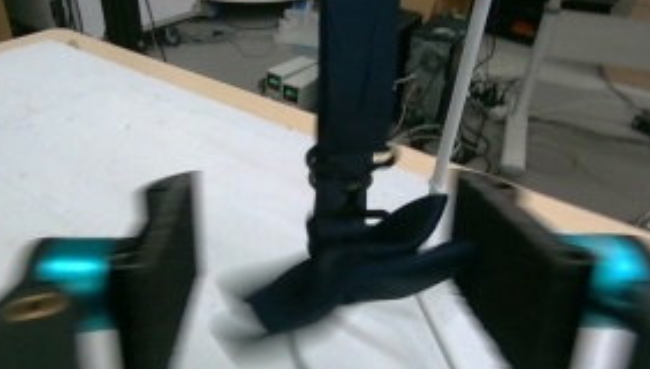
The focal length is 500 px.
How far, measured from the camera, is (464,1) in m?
2.457

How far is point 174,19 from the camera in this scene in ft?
8.278

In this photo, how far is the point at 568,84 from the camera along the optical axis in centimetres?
225.6

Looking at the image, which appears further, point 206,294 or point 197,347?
point 206,294

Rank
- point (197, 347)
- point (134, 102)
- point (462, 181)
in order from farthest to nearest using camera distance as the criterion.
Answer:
point (134, 102)
point (197, 347)
point (462, 181)

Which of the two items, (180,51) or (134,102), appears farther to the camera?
(180,51)

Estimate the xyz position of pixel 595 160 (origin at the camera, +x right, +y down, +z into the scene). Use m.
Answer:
(0.880, -0.078, 1.736)

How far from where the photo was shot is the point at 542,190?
1570 mm

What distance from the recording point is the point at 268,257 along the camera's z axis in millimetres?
321

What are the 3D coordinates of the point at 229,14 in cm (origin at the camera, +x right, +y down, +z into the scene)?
(-57.8, -101.5, 296.9)

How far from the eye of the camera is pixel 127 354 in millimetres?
77

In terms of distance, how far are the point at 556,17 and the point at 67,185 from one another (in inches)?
62.84

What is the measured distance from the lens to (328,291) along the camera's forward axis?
12.8 cm

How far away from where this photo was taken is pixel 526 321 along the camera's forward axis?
3.32 inches

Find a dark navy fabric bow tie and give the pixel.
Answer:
[349, 261]

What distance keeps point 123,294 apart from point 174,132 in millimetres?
390

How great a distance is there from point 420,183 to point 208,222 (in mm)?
167

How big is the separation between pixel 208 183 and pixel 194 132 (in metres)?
0.084
